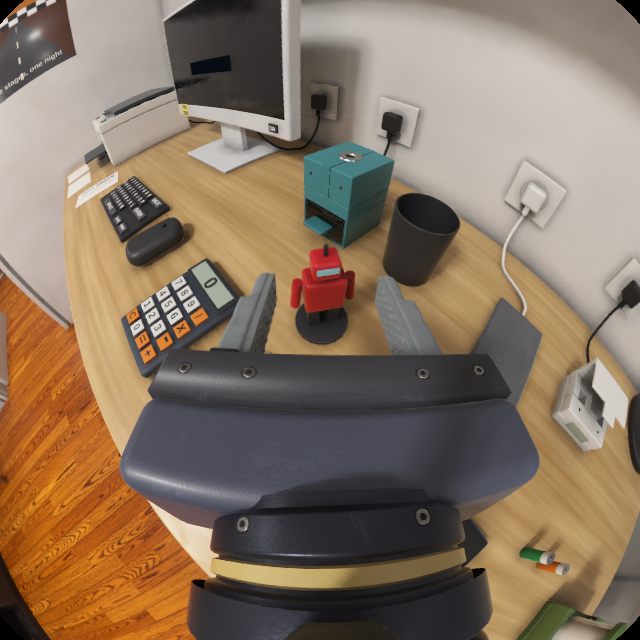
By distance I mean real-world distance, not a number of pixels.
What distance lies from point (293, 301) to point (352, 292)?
58 millimetres

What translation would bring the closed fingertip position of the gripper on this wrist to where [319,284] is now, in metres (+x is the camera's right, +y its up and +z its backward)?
(-0.005, 0.010, -0.058)

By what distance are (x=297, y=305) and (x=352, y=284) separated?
5.6cm

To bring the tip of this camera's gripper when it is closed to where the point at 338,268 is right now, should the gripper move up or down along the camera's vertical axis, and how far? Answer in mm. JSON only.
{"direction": "up", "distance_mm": 21}

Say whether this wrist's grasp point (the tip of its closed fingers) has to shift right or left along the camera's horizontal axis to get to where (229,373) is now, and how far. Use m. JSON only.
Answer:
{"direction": "left", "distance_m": 0.030}

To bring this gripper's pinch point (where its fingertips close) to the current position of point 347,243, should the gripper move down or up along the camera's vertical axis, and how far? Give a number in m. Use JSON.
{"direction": "up", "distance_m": 0.086}

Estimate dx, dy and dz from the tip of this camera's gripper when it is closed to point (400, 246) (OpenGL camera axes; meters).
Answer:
(0.088, 0.064, -0.121)

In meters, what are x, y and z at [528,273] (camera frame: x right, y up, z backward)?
(0.369, 0.082, -0.358)

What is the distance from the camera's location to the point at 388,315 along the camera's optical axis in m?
0.132

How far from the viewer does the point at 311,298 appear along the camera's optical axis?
9.17 inches

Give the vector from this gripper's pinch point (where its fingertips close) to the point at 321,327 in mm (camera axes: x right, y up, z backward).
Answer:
(-2, -28, -126)

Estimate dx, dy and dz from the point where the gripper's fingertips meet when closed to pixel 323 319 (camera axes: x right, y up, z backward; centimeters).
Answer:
(0.0, -1.9, -13.1)

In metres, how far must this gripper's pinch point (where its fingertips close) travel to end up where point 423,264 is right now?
0.177

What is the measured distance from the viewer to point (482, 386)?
0.067 m

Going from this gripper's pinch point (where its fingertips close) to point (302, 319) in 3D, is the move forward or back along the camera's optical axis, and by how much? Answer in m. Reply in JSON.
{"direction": "forward", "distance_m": 0.130}

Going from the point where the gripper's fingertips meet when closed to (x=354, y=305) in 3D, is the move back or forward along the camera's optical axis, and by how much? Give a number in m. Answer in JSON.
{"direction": "forward", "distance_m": 0.147}

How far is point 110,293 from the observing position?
1.025 ft

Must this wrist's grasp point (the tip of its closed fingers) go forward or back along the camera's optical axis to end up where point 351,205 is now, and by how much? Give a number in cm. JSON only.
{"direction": "forward", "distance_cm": 13.1}

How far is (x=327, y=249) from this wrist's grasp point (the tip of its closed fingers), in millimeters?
50

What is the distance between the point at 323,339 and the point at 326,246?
0.376 ft
